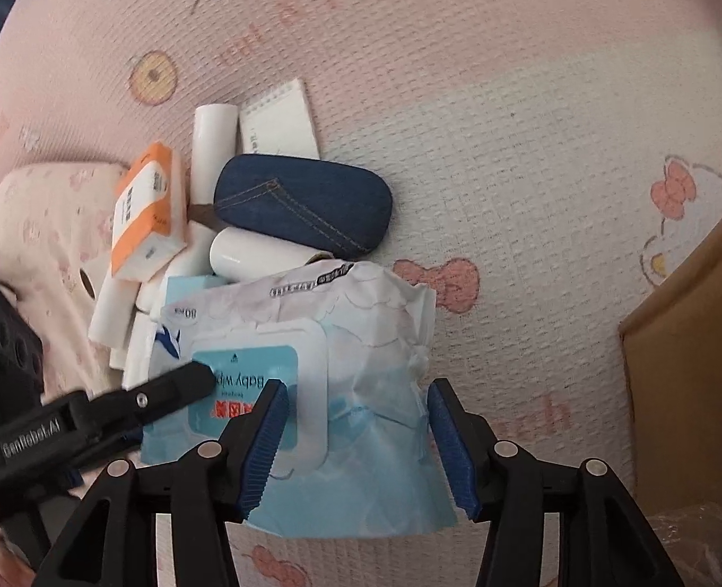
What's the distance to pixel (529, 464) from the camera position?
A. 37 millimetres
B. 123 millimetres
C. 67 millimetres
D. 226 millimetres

C. 67 millimetres

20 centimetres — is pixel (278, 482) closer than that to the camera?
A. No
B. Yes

B. Yes

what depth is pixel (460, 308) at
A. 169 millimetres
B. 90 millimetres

A. 169 millimetres

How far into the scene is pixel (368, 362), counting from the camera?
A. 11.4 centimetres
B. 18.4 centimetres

A. 11.4 centimetres

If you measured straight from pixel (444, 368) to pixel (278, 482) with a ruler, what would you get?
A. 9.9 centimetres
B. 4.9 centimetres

A. 9.9 centimetres

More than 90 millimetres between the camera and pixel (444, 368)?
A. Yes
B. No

A. Yes

